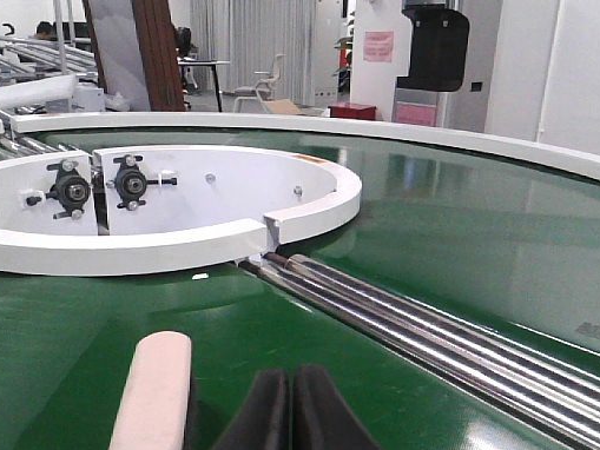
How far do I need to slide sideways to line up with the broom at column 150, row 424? Left by 7.1 cm
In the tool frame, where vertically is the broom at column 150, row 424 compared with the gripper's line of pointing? Down by 11.9 cm
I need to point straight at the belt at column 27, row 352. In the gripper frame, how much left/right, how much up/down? Left by 21.2 cm / down by 17.2 cm
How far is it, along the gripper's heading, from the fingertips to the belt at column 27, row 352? 32.3 cm
